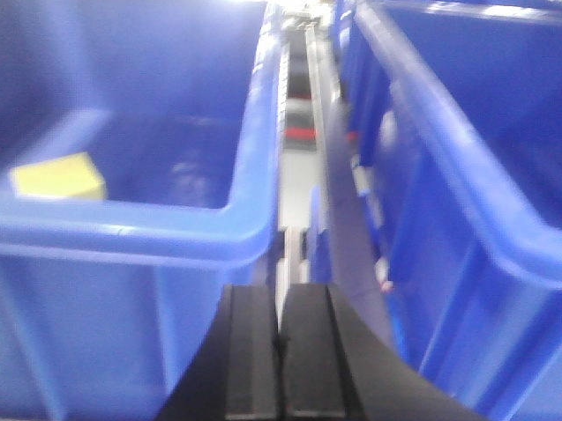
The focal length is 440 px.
the blue bin at pixel (x=131, y=223) camera distance:
16.0 cm
closer one (the spot at pixel (x=138, y=368), the spot at pixel (x=114, y=187)):
the spot at pixel (x=138, y=368)
nearer to lens (the spot at pixel (x=246, y=192) / the spot at pixel (x=249, y=302)):
the spot at pixel (x=249, y=302)
depth at the spot at pixel (x=452, y=394):
24.5 cm
camera proximity the spot at pixel (x=83, y=389) vs the spot at pixel (x=152, y=99):
the spot at pixel (x=83, y=389)
the spot at pixel (x=114, y=187)–the blue bin at pixel (x=131, y=223) distance:
33.4 cm
